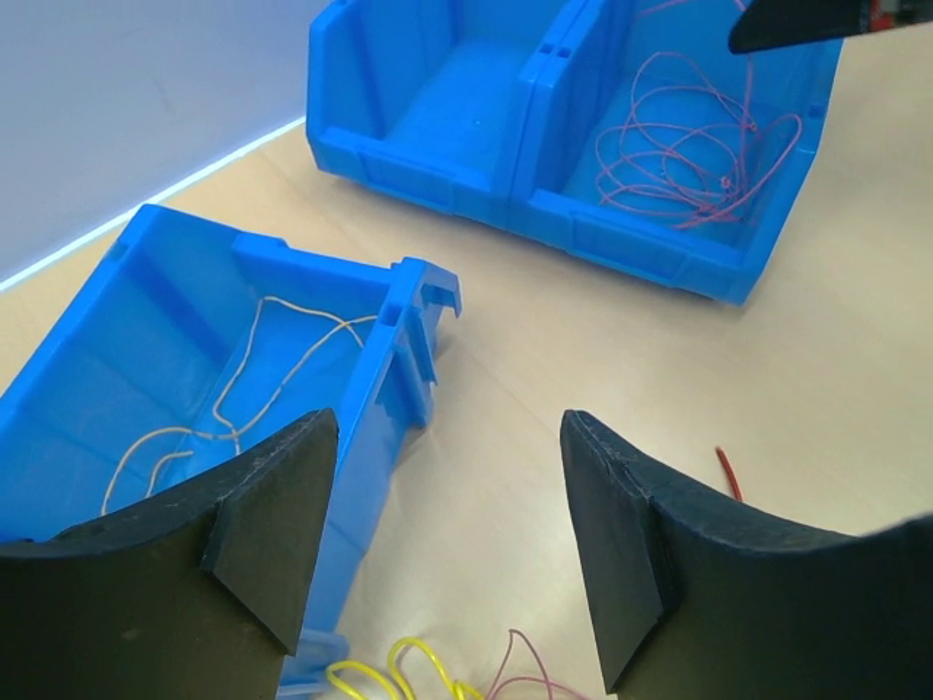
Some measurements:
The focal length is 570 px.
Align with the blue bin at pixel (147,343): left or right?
left
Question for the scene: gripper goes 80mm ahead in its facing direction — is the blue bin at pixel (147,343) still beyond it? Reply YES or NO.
YES
